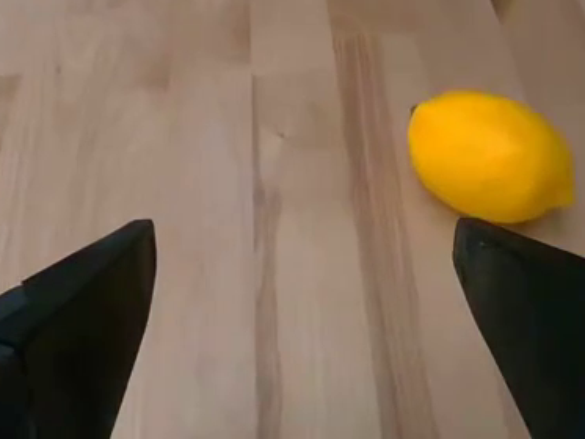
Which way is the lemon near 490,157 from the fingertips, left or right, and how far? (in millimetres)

Roughly 80 millimetres to the right for the lemon near 490,157.

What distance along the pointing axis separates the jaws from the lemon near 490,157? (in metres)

Roughly 0.089 metres.

